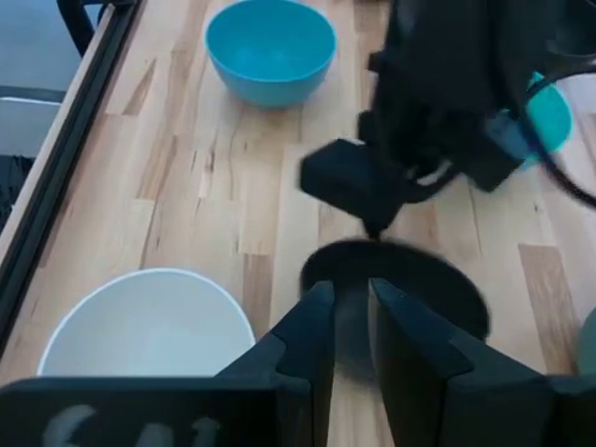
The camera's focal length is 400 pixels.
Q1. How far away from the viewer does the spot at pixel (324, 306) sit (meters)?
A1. 0.086 metres

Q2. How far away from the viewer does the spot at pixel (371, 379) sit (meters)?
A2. 0.345 metres

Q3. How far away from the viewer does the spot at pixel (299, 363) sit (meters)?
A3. 0.062 metres

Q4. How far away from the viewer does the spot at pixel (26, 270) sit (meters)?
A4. 0.383 metres

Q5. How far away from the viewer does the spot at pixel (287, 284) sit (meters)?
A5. 0.397 metres

